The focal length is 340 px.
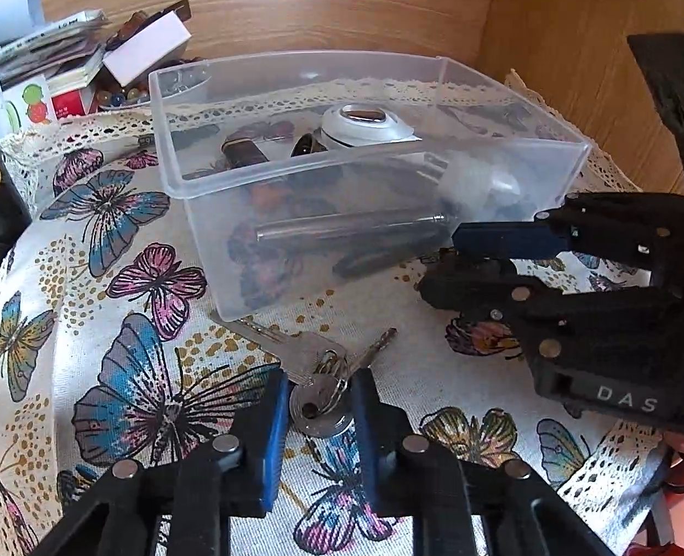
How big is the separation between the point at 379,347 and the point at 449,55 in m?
0.476

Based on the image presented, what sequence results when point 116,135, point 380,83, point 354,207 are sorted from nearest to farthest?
point 354,207 → point 116,135 → point 380,83

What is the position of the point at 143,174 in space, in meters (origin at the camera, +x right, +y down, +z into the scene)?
(-0.135, -0.073, 0.194)

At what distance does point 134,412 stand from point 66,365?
0.140 ft

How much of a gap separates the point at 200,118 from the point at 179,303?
18.3 centimetres

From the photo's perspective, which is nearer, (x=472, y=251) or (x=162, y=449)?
(x=162, y=449)

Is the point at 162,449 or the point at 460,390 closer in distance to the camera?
the point at 162,449

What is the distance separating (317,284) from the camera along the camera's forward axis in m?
0.150

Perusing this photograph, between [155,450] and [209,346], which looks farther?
[209,346]

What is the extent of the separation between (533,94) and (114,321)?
50.8 centimetres

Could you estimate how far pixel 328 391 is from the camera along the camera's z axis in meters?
0.122

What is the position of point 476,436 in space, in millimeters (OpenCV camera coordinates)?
(55, 63, 117)

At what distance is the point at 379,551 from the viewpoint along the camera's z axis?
0.278ft

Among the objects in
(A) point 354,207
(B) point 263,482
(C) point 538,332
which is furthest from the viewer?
(A) point 354,207

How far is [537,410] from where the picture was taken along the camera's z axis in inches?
4.97

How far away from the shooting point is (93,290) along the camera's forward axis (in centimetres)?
13.5

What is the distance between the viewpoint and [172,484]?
5.9 cm

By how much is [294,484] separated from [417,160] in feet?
0.401

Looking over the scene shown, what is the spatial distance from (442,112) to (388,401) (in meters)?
0.280

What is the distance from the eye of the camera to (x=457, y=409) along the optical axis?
12.4cm

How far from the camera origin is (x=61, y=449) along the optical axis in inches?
3.11

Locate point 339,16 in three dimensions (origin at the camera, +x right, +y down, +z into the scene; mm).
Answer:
(3, -309, 308)

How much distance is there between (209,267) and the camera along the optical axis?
0.108 meters
